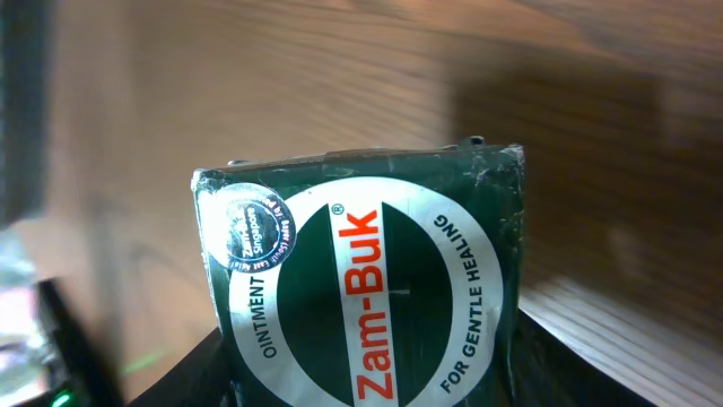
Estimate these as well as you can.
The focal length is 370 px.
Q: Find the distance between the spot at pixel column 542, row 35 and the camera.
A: Roughly 4.1 inches.
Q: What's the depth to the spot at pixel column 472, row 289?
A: Roughly 2.7 inches.
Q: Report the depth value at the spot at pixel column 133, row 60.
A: Roughly 10.7 inches.
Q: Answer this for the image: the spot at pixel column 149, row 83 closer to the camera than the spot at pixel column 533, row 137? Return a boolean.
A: False
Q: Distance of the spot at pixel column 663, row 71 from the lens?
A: Roughly 3.5 inches.
